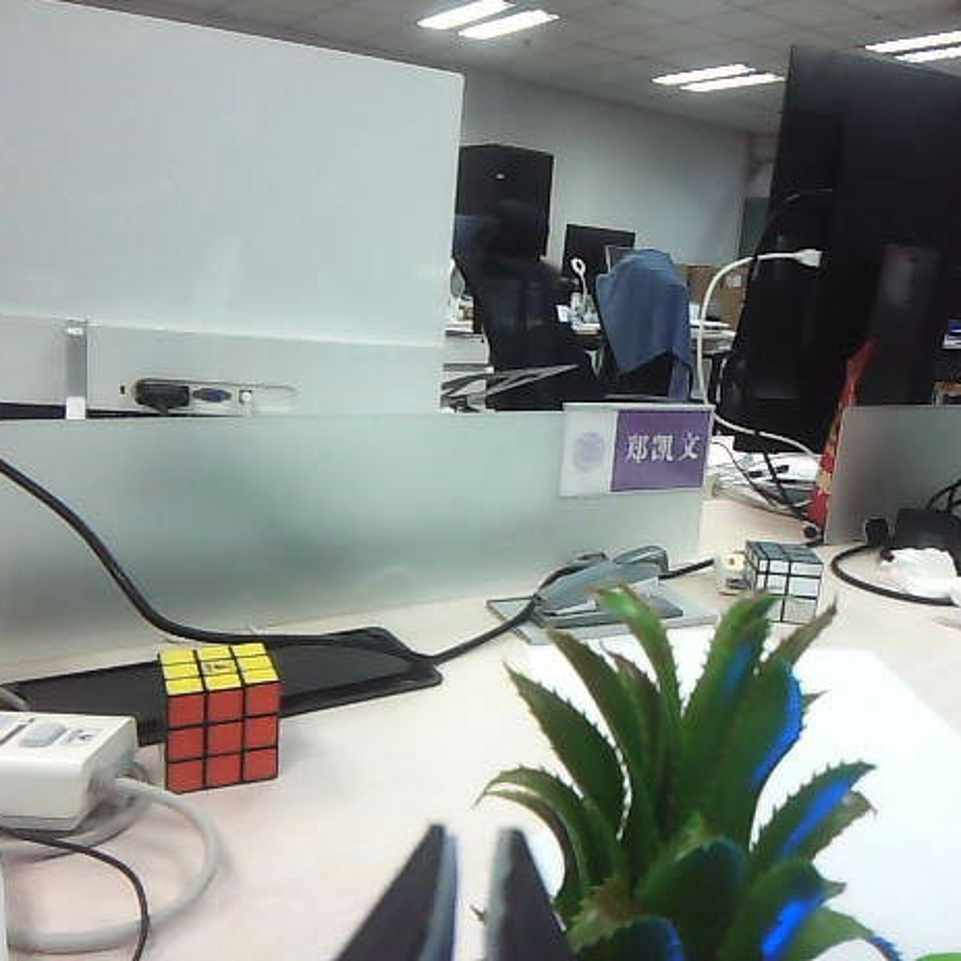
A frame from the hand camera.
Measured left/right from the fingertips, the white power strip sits 24 cm left.
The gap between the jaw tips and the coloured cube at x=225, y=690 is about 45 cm.
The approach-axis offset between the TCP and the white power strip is 25 cm.
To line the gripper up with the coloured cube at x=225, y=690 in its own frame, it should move 17 cm left and 27 cm down.
